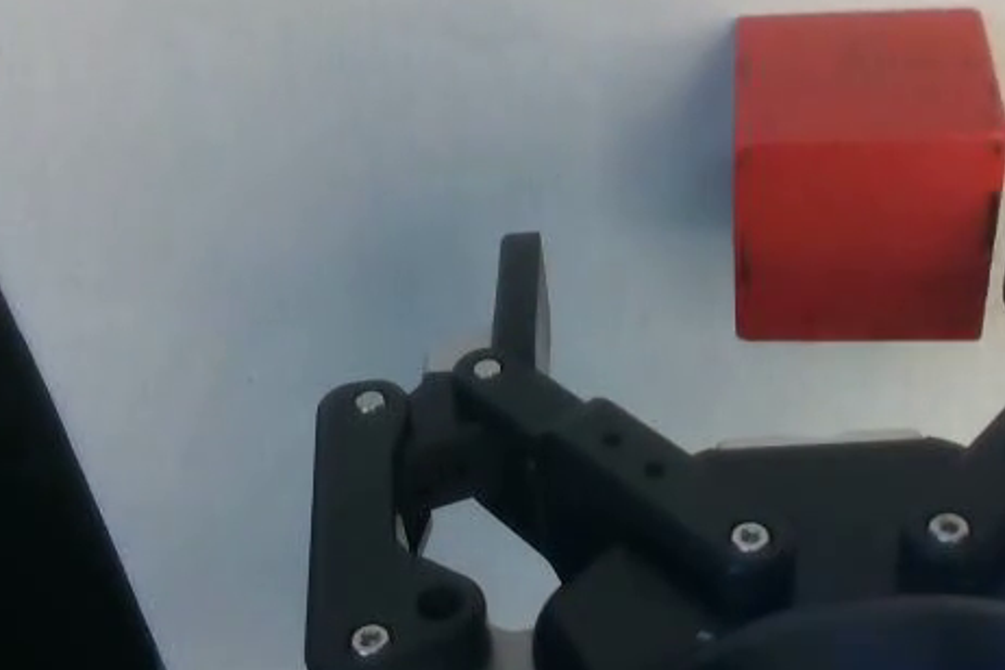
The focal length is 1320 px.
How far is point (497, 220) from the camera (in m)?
0.323
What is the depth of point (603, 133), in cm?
30.4
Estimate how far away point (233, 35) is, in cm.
29.7
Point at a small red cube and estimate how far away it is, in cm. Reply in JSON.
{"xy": [864, 172], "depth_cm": 24.7}
